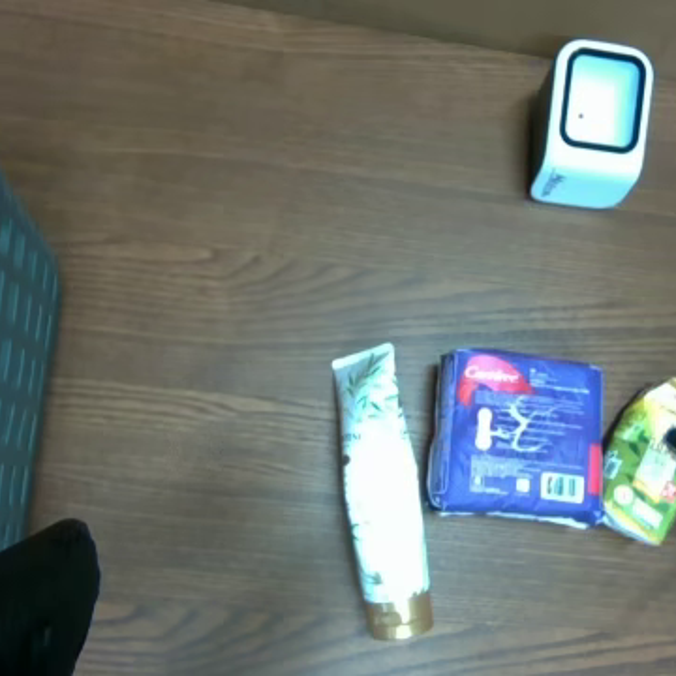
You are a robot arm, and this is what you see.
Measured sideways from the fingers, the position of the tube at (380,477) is 2 centimeters to the left.
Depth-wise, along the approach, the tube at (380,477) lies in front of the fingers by 28 centimeters.
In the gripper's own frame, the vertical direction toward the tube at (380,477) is down.
